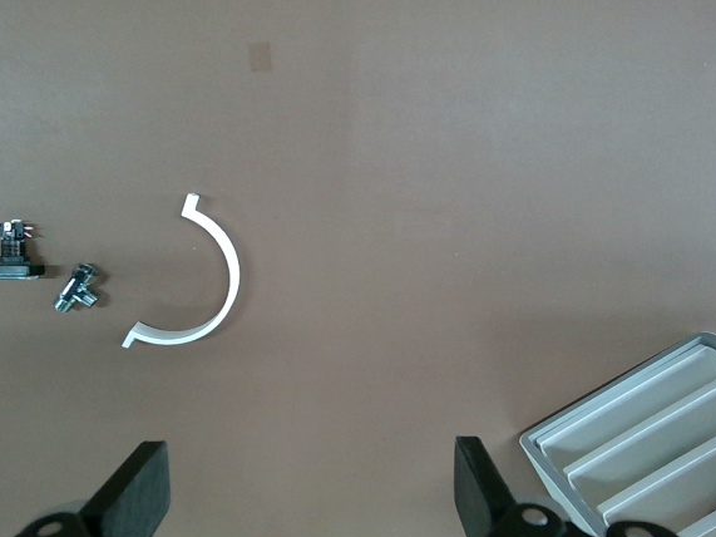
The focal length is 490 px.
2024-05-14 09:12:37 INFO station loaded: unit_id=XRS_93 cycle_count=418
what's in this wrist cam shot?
A brownish-grey surface with a white curved piece, a small metal fitting and a dark component on the left, a light grey compartment tray at lower right, and two dark gripper fingers at the bottom edge.
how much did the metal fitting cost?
Can't tell from a photo.
Need depth of the point @ (x=13, y=250) from the camera. Report lengths in inches. Digits only.
20.6
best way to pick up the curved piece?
Pinch across the strip near mid-arc, gently.
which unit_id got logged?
XRS_93
what depth is the white curved strip @ (x=233, y=272) at
Report lengths in inches. Digits only.
22.0
